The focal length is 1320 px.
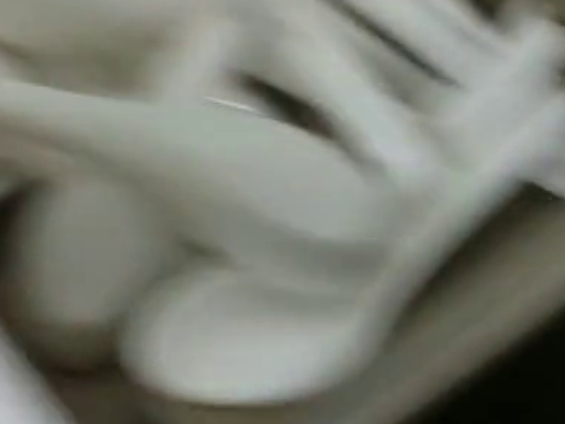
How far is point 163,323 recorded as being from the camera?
0.310m

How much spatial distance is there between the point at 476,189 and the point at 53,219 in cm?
10.7

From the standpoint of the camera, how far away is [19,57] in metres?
0.323

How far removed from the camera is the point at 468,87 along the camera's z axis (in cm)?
35.1

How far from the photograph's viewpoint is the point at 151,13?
1.082ft

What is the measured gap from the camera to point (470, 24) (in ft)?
1.161

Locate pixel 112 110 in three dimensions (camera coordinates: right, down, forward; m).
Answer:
(-0.039, -0.023, 0.314)

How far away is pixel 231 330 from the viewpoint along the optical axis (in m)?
0.313

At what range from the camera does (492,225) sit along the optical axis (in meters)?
0.360

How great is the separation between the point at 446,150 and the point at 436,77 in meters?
0.023

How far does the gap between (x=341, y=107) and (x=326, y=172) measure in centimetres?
1.7

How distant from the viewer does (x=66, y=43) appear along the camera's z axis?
327 mm

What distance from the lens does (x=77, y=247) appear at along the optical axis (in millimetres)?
325

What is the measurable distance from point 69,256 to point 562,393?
13.4 cm

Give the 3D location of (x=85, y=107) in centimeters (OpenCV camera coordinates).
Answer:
(-4.5, -2.4, 31.4)

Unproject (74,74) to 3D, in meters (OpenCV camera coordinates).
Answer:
(-0.050, -0.033, 0.326)

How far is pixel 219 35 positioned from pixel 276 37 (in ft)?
0.046

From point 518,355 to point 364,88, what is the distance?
0.087 m
